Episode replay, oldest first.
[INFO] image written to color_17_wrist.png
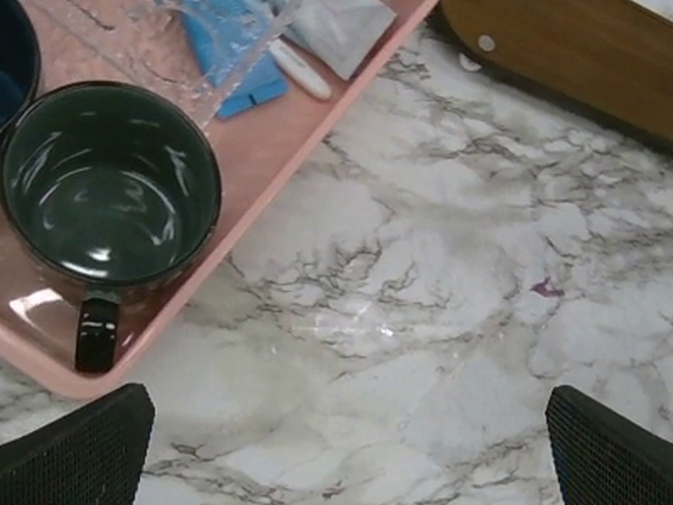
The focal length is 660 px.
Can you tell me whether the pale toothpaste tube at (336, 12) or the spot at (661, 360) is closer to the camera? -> pale toothpaste tube at (336, 12)
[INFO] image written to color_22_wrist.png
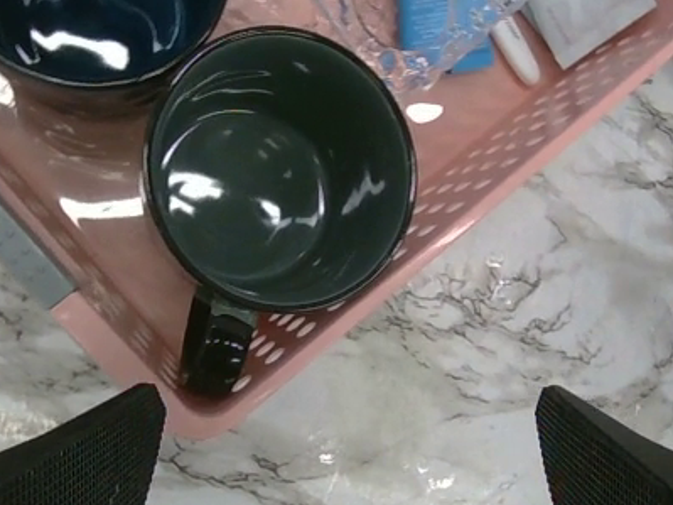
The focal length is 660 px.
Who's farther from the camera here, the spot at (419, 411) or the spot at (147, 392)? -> spot at (419, 411)
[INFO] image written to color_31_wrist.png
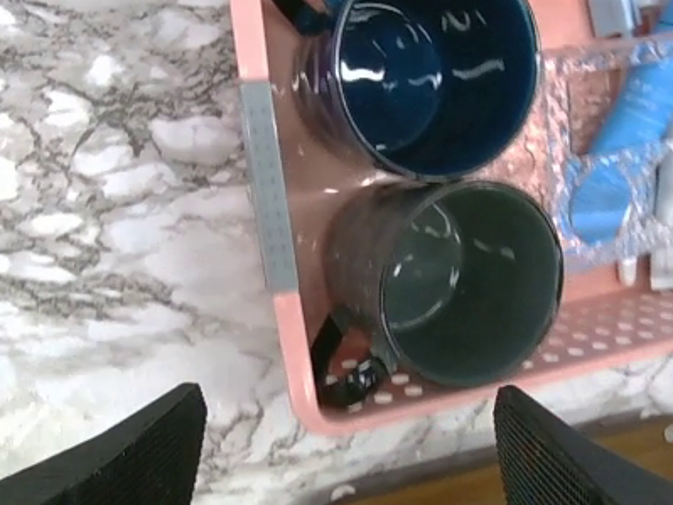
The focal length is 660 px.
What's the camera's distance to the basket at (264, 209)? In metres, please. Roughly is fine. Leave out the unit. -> 0.25
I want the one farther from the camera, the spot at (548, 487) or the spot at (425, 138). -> spot at (425, 138)
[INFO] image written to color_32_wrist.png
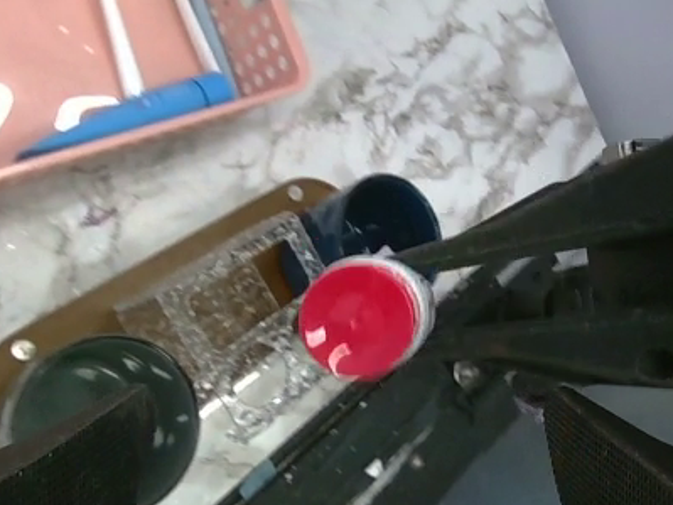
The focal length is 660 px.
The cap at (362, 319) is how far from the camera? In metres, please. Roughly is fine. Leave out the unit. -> 0.15
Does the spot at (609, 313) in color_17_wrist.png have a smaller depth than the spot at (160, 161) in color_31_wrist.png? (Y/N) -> N.
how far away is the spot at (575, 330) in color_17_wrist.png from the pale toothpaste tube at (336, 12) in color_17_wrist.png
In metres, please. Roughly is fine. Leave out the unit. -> 0.26
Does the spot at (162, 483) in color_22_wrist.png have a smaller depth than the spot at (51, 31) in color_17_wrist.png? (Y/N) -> Y.
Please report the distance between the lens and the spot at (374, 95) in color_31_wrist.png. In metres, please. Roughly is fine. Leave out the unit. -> 0.34
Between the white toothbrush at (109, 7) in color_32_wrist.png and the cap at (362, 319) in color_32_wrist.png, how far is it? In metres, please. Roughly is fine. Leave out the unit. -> 0.39
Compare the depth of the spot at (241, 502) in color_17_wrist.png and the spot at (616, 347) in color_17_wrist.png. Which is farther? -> spot at (616, 347) in color_17_wrist.png
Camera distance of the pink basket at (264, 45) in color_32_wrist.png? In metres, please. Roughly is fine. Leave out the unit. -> 0.48
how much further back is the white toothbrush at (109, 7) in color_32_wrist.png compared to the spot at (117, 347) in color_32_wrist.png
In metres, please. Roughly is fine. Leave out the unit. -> 0.13
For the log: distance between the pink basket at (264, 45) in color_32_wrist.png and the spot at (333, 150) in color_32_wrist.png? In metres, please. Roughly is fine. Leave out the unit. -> 0.12
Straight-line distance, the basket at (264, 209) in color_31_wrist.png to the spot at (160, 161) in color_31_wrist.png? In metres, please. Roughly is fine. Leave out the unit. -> 0.09
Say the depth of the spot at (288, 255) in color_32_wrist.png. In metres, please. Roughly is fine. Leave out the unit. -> 0.48
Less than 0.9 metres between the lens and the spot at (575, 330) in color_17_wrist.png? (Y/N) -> Y.
